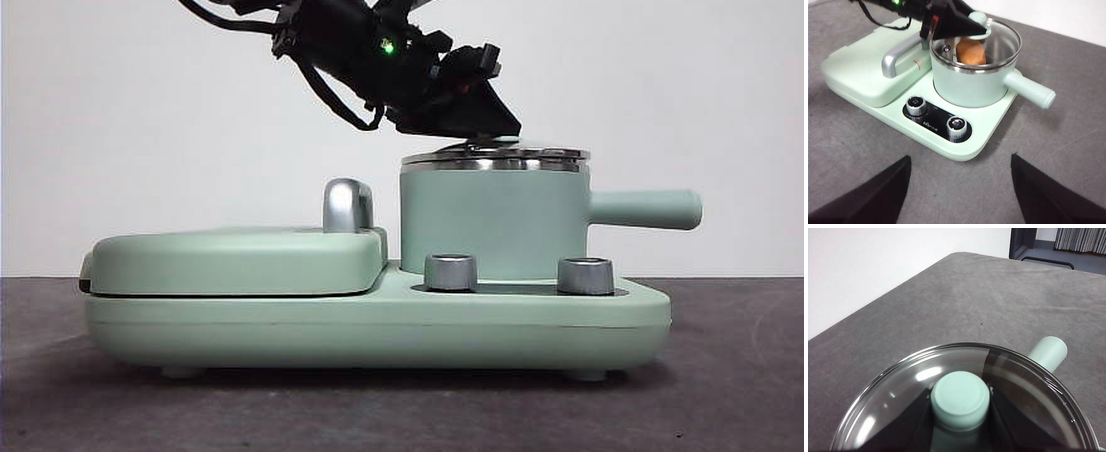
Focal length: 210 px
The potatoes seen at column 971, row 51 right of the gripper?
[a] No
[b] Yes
[b]
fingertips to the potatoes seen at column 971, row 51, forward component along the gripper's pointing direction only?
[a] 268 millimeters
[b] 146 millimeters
[a]
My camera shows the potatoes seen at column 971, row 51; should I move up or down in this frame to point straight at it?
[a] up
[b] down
[a]
